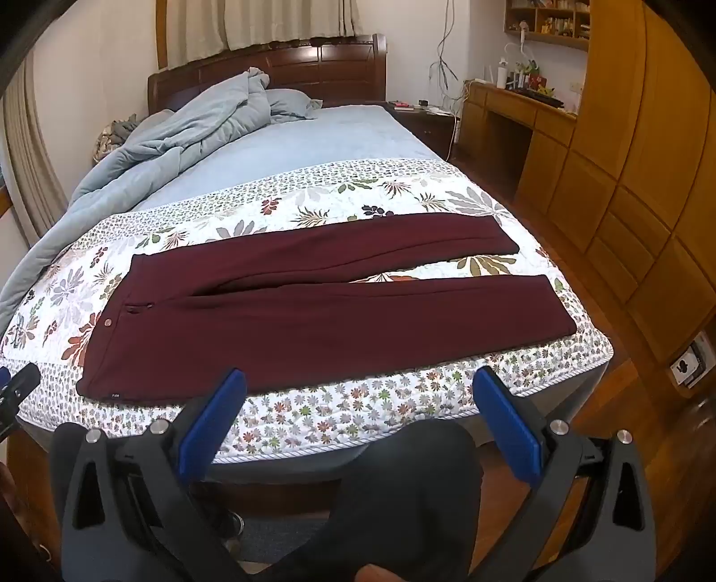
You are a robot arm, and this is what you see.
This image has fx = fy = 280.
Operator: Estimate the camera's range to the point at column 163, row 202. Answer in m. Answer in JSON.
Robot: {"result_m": 0.764}
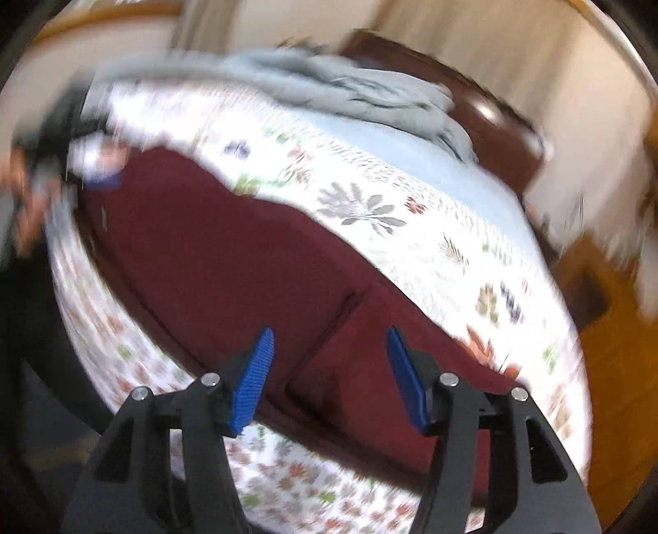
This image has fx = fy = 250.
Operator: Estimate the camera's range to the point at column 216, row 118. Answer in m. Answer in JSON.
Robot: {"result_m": 0.494}
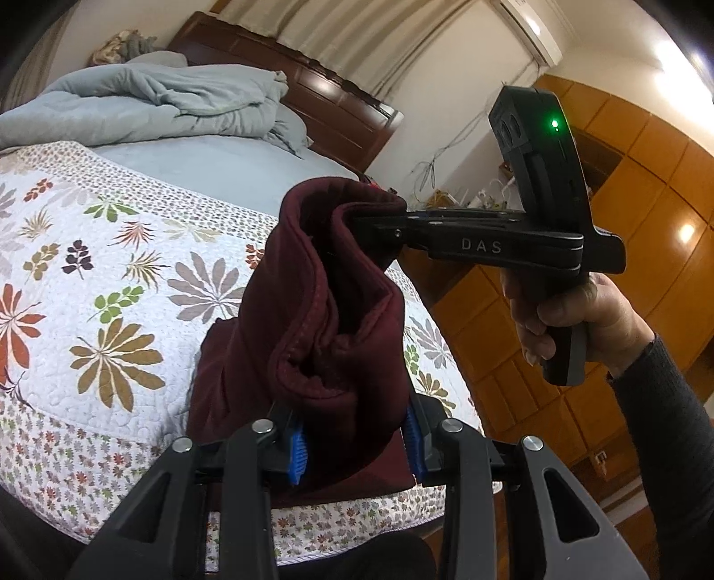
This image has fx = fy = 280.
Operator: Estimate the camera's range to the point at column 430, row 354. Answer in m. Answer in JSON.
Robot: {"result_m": 0.689}
